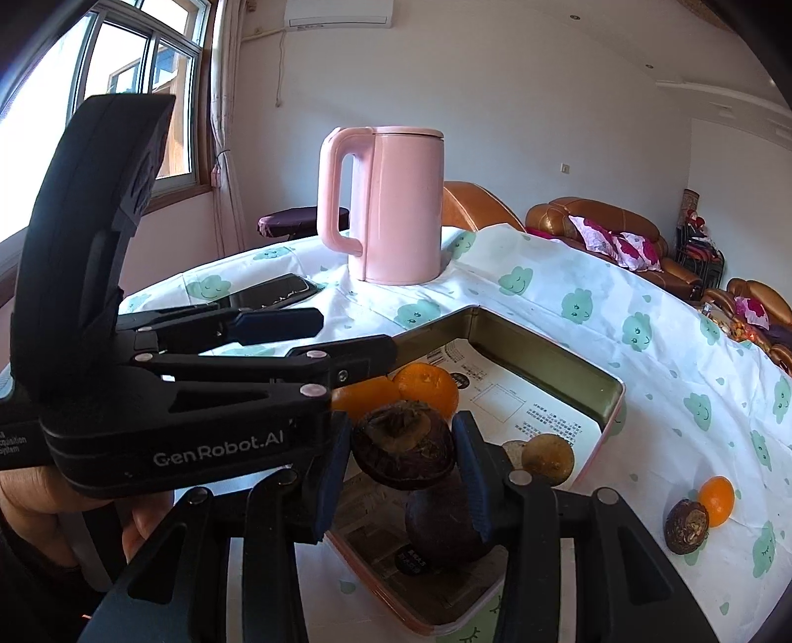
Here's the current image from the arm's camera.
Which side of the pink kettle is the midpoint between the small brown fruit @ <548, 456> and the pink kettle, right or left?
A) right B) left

A

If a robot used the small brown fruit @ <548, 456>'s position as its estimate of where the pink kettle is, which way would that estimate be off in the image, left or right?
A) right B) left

A

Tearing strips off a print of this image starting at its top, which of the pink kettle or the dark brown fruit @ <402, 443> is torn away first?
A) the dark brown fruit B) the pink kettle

B

